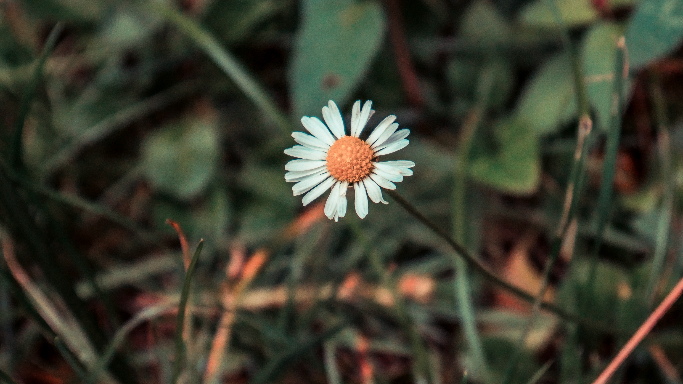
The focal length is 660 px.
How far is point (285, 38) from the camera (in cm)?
18.2
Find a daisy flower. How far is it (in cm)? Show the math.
Pixel: (346, 160)
Edge pixels: (285, 175), (406, 145)
Size in pixels = sqrt((406 - 285)**2 + (175 - 145)**2) = 125 px
Physical size ~ 1.9 cm
Distance from the camera = focal length * physical size / size in pixels = 660 * 1.9 / 125 = 10.0 cm
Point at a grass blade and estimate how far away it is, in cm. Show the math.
Pixel: (609, 167)
Edge pixels: (584, 311), (621, 36)
Size in pixels = sqrt((621 - 584)**2 + (311 - 36)**2) = 277 px
Physical size ~ 4.9 cm
Distance from the camera = focal length * physical size / size in pixels = 660 * 4.9 / 277 = 11.7 cm
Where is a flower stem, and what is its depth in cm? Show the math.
Pixel: (488, 273)
Edge pixels: (386, 191), (621, 331)
Size in pixels = sqrt((621 - 386)**2 + (331 - 191)**2) = 274 px
Physical size ~ 4.4 cm
Distance from the camera = focal length * physical size / size in pixels = 660 * 4.4 / 274 = 10.6 cm
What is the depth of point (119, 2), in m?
0.18
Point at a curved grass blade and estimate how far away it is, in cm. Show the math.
Pixel: (30, 96)
Edge pixels: (12, 167), (57, 23)
Size in pixels = sqrt((57 - 12)**2 + (167 - 23)**2) = 151 px
Physical size ~ 3.0 cm
Distance from the camera = focal length * physical size / size in pixels = 660 * 3.0 / 151 = 13.1 cm
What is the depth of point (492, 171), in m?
0.15
